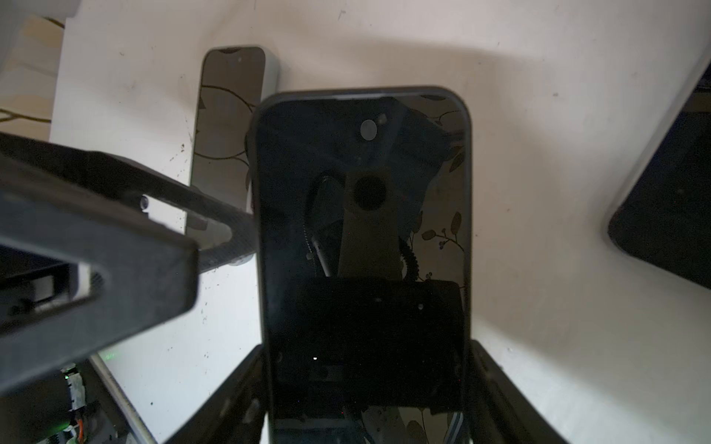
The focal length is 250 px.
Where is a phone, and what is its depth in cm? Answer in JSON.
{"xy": [361, 158], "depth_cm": 8.6}
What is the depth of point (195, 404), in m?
0.221
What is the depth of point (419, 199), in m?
0.086
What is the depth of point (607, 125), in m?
0.105
